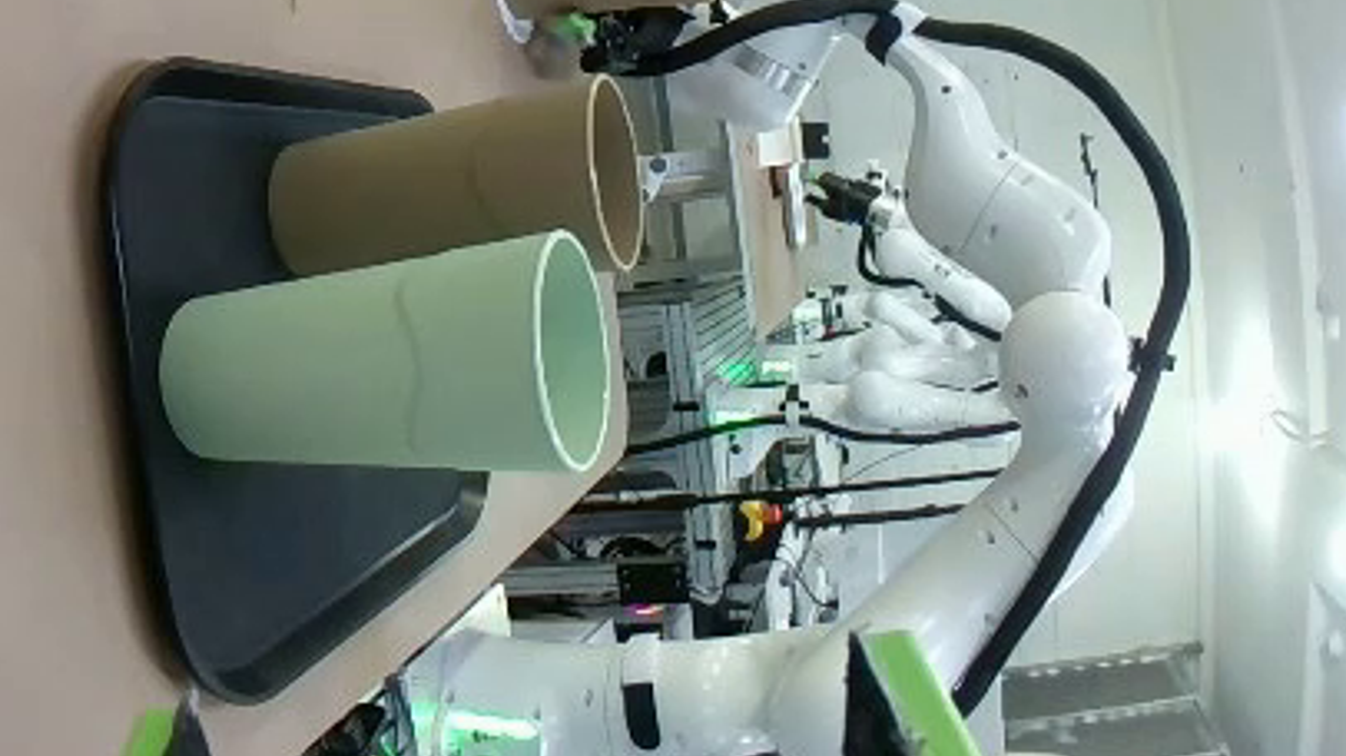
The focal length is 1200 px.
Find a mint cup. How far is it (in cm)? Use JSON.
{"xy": [462, 359], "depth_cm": 38.6}
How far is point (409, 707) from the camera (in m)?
0.909
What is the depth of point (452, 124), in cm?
50.5
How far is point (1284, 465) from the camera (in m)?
3.583
